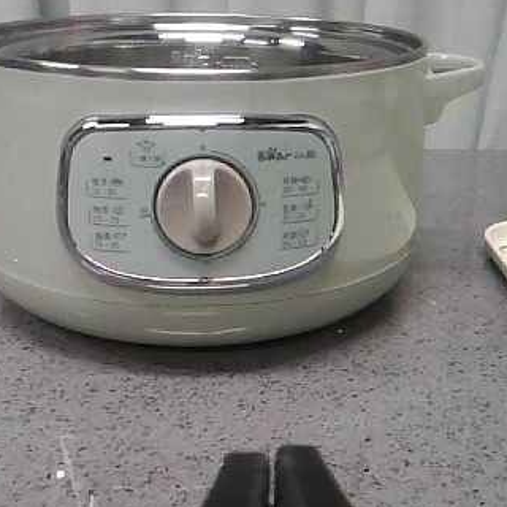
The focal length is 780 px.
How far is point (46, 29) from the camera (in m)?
0.459
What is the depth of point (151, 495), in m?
0.287
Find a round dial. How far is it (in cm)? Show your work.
Location: (205, 198)
Opposite edges: (204, 157), (204, 254)
Size in the image = 254 - 157 = 97 px
True size ≈ 3.9 cm
Depth = focal length × true size / size in the image = 780 × 3.9 / 97 = 31.4 cm
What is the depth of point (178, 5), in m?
0.735
